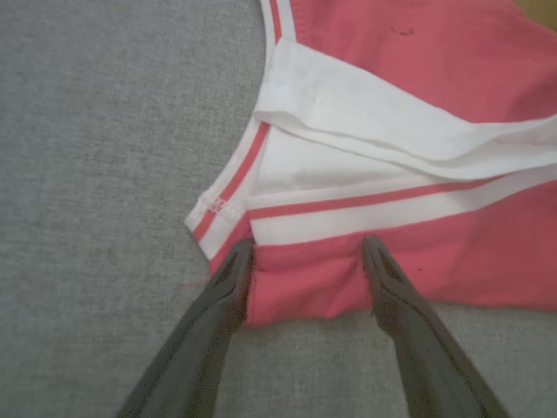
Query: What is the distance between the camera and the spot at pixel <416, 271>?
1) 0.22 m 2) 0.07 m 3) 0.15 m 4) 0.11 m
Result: 4
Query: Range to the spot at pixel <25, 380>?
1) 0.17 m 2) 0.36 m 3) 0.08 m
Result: 3
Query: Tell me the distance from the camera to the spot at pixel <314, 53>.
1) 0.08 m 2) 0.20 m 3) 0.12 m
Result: 3
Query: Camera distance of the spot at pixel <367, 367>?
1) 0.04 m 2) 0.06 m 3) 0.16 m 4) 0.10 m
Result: 4
